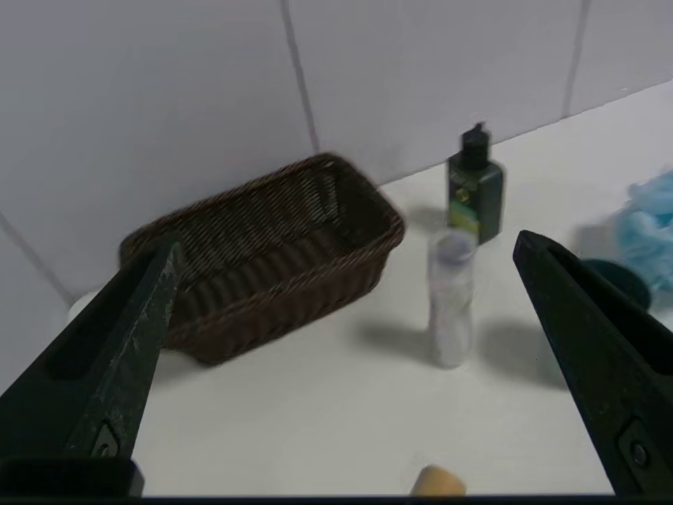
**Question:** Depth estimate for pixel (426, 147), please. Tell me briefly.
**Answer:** Seen from the camera, pixel (426, 147) lies at a depth of 26.8 inches.

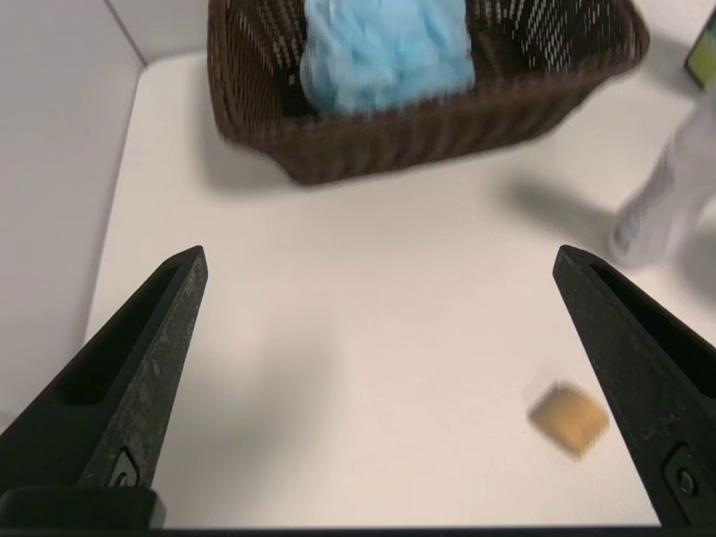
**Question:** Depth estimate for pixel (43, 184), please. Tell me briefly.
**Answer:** Seen from the camera, pixel (43, 184) lies at a depth of 14.3 inches.

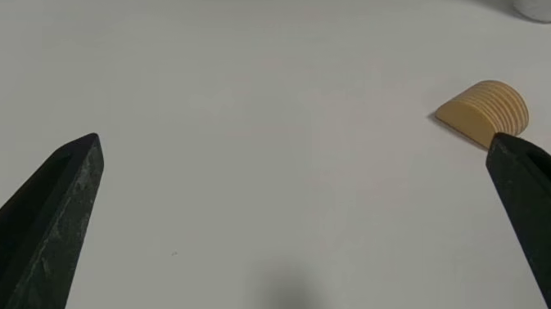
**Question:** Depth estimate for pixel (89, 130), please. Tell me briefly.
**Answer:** Seen from the camera, pixel (89, 130) lies at a depth of 10.7 inches.

